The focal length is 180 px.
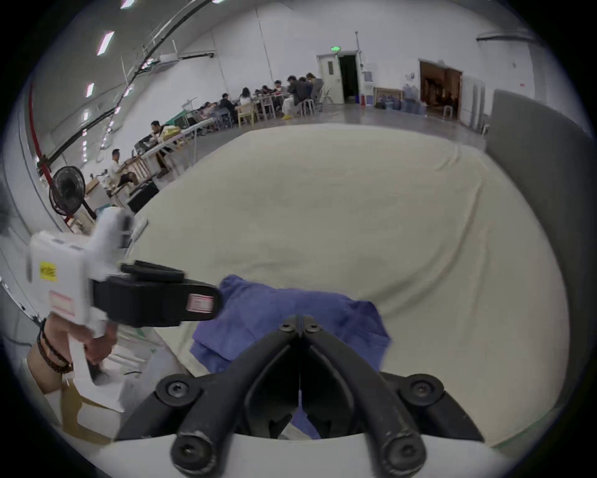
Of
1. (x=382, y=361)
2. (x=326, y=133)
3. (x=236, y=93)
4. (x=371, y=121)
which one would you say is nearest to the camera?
(x=382, y=361)

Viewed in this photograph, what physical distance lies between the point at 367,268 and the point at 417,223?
18.9 cm

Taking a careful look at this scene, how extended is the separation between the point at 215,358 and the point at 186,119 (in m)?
8.65

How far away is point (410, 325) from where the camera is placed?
8.89 inches

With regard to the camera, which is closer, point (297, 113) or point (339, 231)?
point (339, 231)

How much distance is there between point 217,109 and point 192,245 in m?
6.28

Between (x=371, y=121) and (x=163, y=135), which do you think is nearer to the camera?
(x=163, y=135)

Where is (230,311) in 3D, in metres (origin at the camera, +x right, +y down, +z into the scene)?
(-0.111, 0.119, 0.263)

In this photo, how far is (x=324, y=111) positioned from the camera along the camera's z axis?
4339mm

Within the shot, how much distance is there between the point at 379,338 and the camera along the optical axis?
21.2 cm

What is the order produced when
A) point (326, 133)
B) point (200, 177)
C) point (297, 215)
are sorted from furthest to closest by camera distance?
point (326, 133)
point (200, 177)
point (297, 215)

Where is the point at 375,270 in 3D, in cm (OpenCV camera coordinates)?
(14.4, 5.9, 30.9)

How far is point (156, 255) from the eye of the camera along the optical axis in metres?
0.46

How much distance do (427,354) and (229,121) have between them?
665.8 centimetres

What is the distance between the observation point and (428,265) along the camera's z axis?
287mm

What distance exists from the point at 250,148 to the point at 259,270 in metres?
0.89

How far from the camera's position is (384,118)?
3.32 metres

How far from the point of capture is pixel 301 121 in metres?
3.69

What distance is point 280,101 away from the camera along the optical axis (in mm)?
4397

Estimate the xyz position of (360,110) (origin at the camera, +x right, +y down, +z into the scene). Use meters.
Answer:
(1.890, -3.906, 4.216)

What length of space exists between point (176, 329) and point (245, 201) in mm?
420

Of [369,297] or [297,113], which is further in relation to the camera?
[297,113]

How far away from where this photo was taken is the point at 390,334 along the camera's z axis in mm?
226
